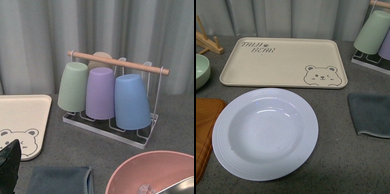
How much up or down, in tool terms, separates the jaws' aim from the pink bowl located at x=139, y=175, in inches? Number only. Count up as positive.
-8.4
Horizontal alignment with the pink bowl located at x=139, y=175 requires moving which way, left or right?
right
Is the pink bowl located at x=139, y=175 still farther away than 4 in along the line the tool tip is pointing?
yes
